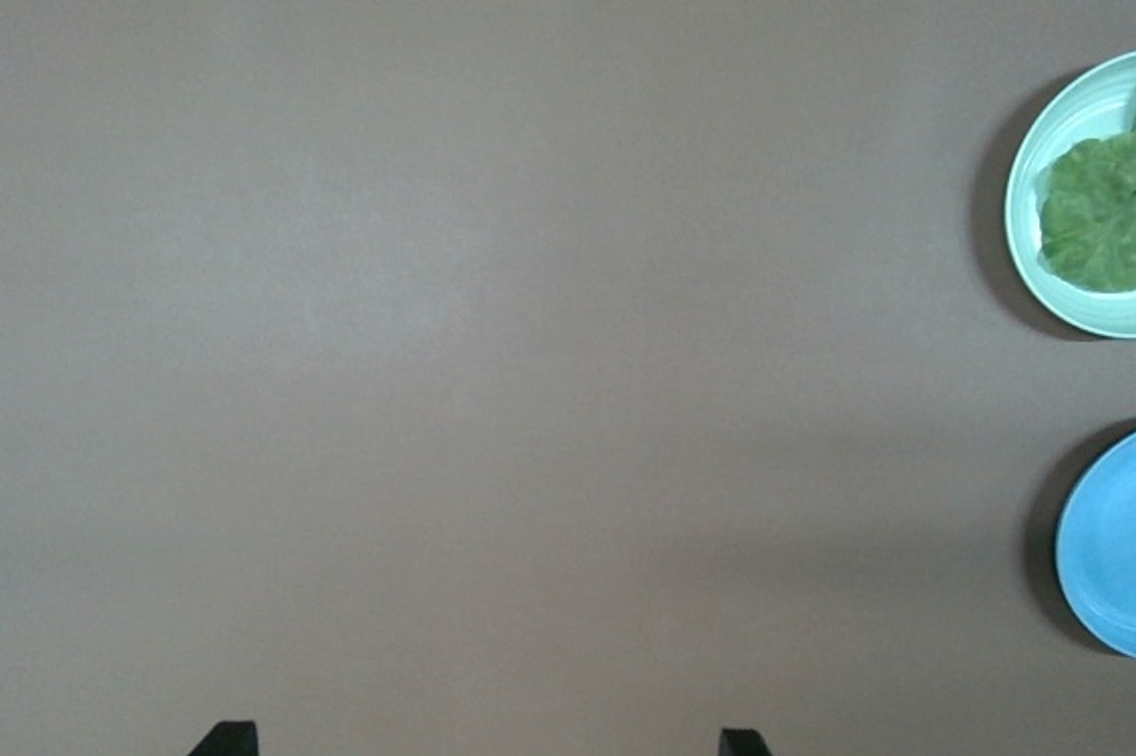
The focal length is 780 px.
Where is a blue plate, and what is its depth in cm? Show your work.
Position in the image: (1116, 541)
Endpoints: (1115, 445), (1115, 648)
Apparent span = 648 − 445 = 203 px
Real span ≈ 16.2 cm
Depth = focal length × real span / apparent span = 780 × 16.2 / 203 = 62.2 cm
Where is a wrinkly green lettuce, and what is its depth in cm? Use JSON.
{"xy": [1110, 190], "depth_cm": 56.2}
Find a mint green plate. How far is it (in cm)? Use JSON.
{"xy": [1098, 105], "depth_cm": 55.6}
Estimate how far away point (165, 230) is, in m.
0.626
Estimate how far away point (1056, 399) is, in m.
0.603
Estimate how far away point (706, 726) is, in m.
0.667
